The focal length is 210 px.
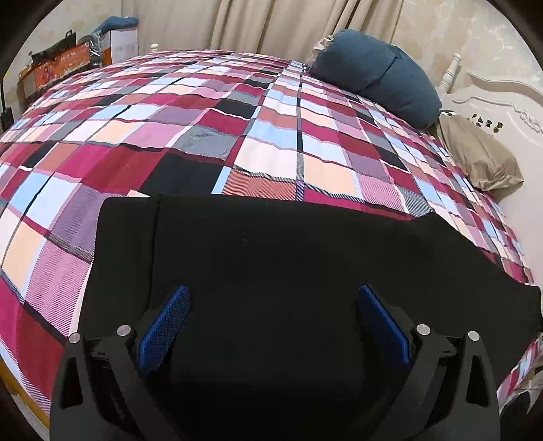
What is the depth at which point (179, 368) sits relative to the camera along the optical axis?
72 millimetres

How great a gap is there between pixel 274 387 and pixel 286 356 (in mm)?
18

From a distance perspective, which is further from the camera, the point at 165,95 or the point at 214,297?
the point at 165,95

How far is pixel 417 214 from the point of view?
204mm

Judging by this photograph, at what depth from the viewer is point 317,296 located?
11.8 centimetres

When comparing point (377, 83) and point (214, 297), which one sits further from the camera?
point (377, 83)

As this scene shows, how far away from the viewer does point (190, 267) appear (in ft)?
0.356

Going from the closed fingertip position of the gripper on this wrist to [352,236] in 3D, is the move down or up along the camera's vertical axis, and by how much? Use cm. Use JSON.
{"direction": "up", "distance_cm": 2.9}

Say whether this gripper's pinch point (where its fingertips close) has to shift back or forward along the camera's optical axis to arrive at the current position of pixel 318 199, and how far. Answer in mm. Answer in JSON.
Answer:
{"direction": "forward", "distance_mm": 40}

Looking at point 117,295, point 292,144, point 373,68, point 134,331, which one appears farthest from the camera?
point 373,68

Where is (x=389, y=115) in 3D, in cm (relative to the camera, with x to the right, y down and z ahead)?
(39.1, -37.3, 52.4)

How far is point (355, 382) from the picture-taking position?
0.081 metres

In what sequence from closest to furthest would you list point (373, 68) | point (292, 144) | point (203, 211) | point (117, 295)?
point (117, 295)
point (203, 211)
point (292, 144)
point (373, 68)

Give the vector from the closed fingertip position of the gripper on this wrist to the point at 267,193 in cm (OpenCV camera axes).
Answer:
(-0.1, -6.2, 2.9)

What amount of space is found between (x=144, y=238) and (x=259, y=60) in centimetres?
84.5

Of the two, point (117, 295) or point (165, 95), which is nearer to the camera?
point (117, 295)

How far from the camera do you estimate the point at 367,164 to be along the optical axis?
9.52 inches

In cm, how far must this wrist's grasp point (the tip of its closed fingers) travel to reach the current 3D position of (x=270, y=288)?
1.6

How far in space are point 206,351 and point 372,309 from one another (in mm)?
84

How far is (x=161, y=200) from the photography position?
0.124 metres

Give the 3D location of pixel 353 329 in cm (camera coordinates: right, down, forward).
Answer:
(4.8, 5.8, 10.4)

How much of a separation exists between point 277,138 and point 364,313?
0.200 meters

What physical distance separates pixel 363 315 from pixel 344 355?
0.083ft

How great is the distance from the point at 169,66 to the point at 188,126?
1.403 ft

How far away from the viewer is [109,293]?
0.083m

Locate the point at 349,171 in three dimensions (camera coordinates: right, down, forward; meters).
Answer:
(0.089, -0.065, 0.216)

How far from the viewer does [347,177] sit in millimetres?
207
